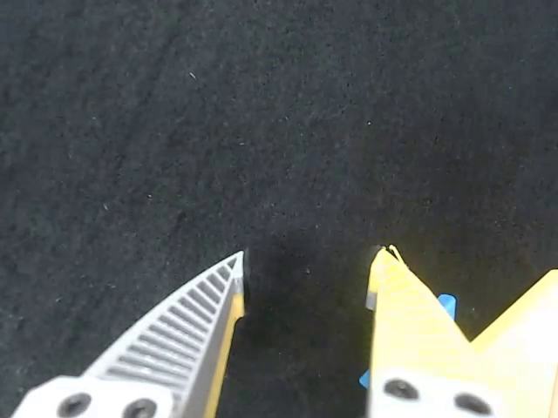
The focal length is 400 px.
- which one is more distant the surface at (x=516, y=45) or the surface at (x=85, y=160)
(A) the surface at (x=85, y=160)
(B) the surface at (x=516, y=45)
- (B) the surface at (x=516, y=45)
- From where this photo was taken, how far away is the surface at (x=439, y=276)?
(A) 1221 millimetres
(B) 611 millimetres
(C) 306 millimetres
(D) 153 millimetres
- (D) 153 millimetres
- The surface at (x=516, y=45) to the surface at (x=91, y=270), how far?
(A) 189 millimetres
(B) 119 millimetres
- (A) 189 millimetres
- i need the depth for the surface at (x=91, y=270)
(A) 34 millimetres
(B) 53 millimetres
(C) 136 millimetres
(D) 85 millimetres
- (C) 136 millimetres
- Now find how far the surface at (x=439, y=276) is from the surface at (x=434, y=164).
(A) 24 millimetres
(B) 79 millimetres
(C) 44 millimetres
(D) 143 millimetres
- (C) 44 millimetres
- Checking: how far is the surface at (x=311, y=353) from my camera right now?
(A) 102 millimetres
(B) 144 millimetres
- (B) 144 millimetres
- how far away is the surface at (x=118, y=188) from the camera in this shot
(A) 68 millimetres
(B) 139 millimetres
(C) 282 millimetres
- (B) 139 millimetres
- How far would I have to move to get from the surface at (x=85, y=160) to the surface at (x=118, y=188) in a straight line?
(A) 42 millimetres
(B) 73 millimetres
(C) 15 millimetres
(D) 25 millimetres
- (C) 15 millimetres
